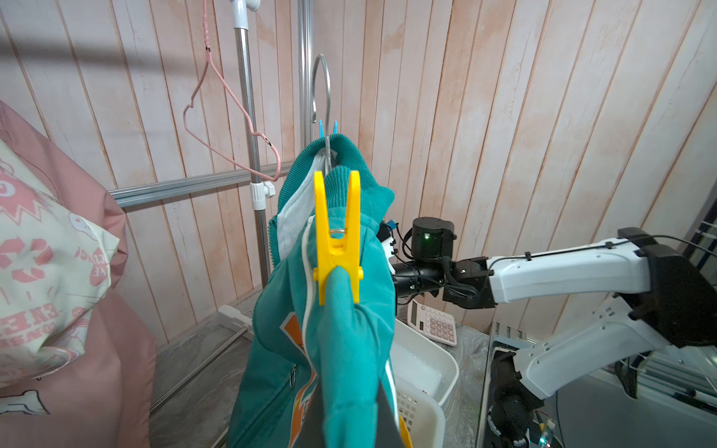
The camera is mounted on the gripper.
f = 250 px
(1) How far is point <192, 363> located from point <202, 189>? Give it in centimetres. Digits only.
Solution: 39.2
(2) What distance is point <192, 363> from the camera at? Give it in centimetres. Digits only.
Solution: 59.2
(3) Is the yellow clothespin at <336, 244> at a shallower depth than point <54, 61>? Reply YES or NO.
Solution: YES
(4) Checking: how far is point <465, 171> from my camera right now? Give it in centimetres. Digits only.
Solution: 71.2
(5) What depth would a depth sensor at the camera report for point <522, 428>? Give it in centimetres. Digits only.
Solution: 46.5
